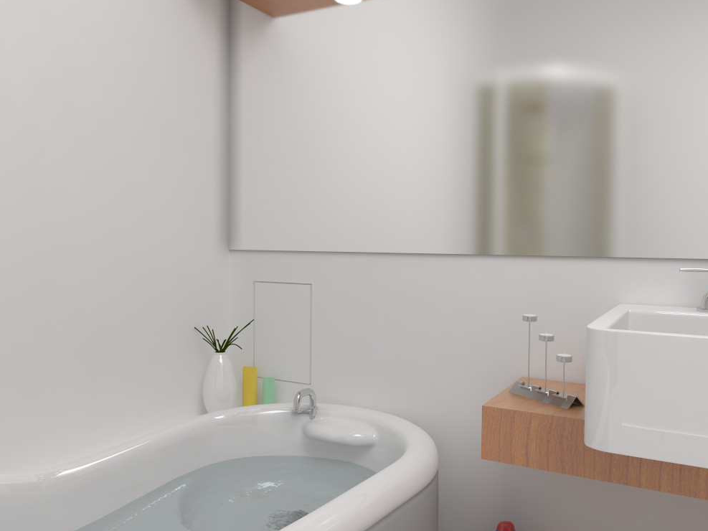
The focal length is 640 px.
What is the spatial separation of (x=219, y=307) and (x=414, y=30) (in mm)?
1109

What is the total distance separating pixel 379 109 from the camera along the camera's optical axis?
76.2 inches

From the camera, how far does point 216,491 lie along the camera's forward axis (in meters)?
1.62

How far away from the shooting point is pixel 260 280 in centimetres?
218

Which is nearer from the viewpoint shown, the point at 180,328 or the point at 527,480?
the point at 527,480

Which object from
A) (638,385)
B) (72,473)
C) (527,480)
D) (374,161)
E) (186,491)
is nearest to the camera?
(638,385)

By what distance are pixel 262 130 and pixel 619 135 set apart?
1.13 m

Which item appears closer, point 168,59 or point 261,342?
point 168,59

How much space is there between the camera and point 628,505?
163 cm

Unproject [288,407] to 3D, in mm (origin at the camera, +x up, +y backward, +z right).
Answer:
(-437, -1955, -203)

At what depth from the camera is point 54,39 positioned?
63.9 inches

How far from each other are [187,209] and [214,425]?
690 mm

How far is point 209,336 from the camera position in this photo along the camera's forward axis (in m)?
2.16

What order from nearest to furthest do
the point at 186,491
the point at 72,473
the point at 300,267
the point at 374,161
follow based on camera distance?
1. the point at 72,473
2. the point at 186,491
3. the point at 374,161
4. the point at 300,267

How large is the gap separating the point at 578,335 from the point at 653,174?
449 mm

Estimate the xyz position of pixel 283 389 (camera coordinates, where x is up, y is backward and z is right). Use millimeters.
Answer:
(-418, -2150, -238)

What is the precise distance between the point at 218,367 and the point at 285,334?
243 millimetres

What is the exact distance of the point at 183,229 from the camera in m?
2.04

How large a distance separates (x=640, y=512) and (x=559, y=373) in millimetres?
390

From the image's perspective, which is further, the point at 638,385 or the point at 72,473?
the point at 72,473

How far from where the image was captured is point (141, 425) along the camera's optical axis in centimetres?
191

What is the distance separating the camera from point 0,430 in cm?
153

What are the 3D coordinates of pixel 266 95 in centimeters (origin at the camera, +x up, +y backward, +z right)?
(57, -214, -30)
